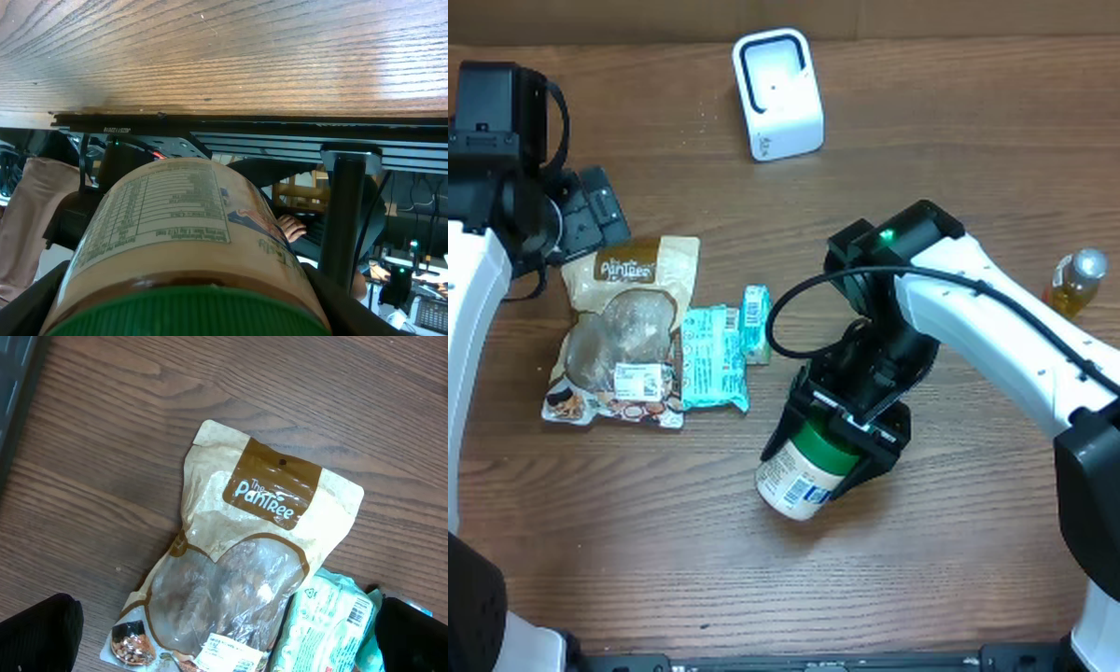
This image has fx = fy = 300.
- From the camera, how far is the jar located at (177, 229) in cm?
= 7.0
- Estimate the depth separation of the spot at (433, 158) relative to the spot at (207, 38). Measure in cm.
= 4.0
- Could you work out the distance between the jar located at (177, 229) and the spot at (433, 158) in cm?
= 23.8
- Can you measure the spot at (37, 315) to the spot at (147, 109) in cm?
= 29.9
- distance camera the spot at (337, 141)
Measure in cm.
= 25.8
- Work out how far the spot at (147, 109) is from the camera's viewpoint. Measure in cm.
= 33.9
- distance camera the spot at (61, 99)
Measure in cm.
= 37.6
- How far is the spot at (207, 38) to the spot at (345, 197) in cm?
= 16.7
